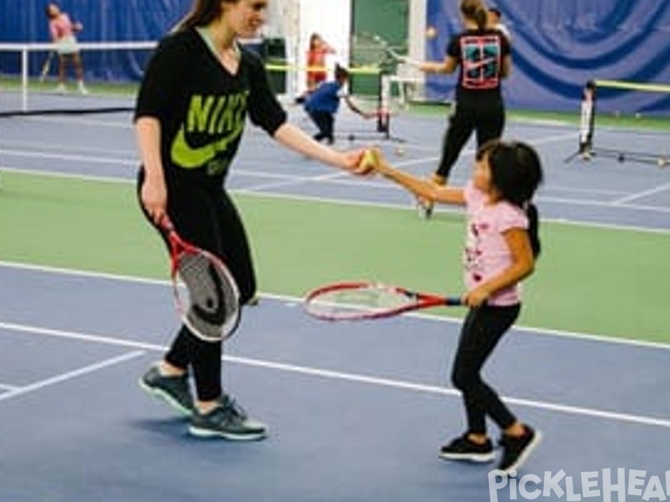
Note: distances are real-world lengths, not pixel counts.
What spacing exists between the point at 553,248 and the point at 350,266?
5.59ft

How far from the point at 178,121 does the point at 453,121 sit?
19.3ft

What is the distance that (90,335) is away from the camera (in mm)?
7261

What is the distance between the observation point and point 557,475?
533 cm

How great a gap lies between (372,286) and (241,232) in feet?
1.89

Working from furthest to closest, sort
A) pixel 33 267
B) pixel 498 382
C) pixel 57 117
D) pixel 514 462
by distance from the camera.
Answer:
pixel 57 117 → pixel 33 267 → pixel 498 382 → pixel 514 462

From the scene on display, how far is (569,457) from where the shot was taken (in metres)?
5.55

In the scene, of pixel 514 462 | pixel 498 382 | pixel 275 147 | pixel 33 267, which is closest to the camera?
pixel 514 462

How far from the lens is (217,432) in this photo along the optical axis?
5.67 m

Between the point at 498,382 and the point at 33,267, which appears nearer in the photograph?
the point at 498,382

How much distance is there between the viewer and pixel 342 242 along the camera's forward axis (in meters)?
10.5

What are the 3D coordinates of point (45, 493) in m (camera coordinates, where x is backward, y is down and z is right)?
(-4.96, 0.79, -0.94)

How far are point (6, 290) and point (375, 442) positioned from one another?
333cm

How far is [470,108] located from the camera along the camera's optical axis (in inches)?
437

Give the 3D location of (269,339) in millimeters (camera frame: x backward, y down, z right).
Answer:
(-7292, 423, -314)

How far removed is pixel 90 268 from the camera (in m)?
9.12

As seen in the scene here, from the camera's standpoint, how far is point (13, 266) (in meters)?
9.09

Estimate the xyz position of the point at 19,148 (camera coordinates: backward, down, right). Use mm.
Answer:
(-16170, -1086, -3340)

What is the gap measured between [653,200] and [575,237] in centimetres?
271

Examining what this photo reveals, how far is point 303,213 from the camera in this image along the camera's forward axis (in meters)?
11.8

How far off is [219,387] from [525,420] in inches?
48.3

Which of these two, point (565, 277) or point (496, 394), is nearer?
point (496, 394)
